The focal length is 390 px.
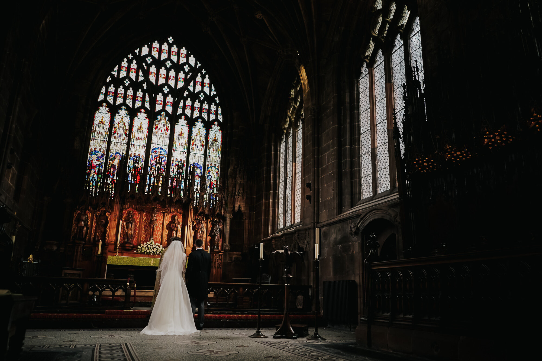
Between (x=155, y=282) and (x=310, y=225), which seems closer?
(x=155, y=282)

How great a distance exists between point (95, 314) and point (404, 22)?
10.8 metres

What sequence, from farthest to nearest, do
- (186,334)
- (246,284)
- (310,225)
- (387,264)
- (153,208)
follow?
1. (153,208)
2. (310,225)
3. (246,284)
4. (186,334)
5. (387,264)

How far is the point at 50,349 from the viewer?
5109 mm

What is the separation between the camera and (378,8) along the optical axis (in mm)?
12023

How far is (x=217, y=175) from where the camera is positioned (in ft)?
61.8

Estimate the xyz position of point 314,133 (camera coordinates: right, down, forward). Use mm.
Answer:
(1528, -1647, 13719)

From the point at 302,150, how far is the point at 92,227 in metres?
8.80

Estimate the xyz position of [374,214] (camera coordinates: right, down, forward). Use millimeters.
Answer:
(2612, 858, 9891)

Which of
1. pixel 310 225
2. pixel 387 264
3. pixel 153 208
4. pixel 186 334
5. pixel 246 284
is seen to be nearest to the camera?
pixel 387 264

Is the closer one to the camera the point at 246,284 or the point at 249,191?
the point at 246,284

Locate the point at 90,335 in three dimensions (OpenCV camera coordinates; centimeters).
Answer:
(-316, 271, 683)

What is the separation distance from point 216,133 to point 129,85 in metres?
4.64

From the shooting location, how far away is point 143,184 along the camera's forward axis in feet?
53.9

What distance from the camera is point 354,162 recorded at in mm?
11953

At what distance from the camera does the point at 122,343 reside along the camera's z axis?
5844mm

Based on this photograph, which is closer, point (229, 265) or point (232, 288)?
point (232, 288)

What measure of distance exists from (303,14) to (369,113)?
16.3 ft

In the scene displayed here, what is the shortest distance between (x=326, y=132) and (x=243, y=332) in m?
7.41

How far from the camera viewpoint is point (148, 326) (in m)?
7.33

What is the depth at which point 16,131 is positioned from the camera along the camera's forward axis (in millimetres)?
10836

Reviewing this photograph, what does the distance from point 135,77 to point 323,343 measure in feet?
53.1

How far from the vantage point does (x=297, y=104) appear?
55.1 feet
